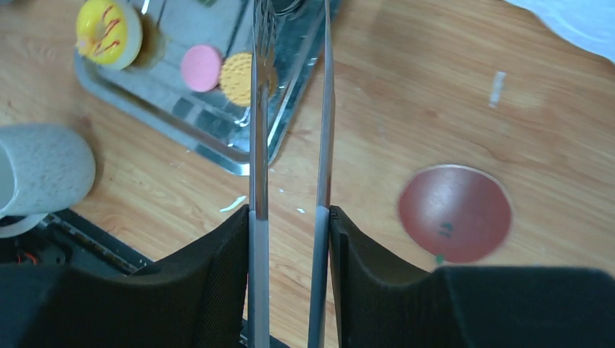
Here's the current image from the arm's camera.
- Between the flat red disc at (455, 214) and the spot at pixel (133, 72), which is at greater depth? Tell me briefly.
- The spot at pixel (133, 72) is the more distant one.
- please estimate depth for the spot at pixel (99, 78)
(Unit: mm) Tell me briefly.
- It's roughly 347 mm from the lens.
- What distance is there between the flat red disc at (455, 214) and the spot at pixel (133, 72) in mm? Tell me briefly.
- Straight line: 347 mm.
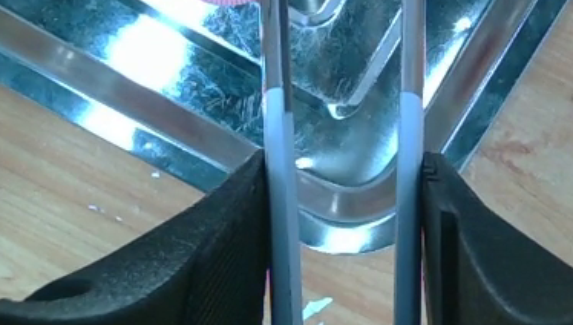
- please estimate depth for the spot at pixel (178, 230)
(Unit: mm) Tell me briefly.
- It's roughly 103 mm from the lens.
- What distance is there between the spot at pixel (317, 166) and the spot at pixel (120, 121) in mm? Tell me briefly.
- Straight line: 68 mm.
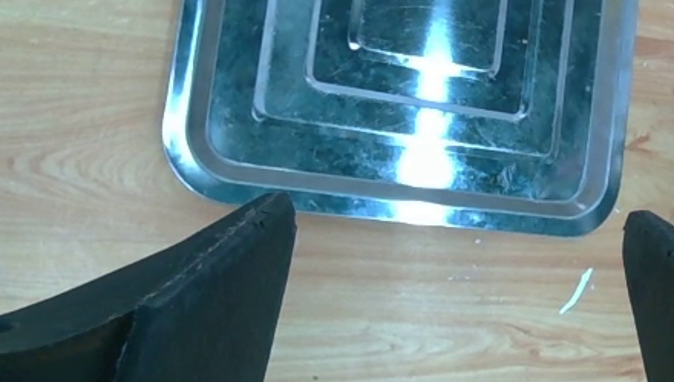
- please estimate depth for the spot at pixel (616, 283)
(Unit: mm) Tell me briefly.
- It's roughly 394 mm from the lens.
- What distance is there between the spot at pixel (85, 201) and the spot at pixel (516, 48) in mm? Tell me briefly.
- Straight line: 241 mm.
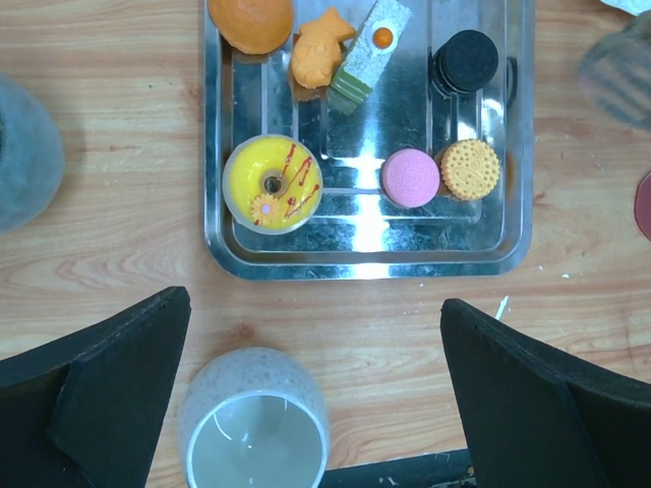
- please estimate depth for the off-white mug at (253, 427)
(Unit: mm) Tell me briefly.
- It's roughly 321 mm from the lens.
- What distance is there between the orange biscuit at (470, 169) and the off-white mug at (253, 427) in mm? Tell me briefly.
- Straight line: 256 mm.
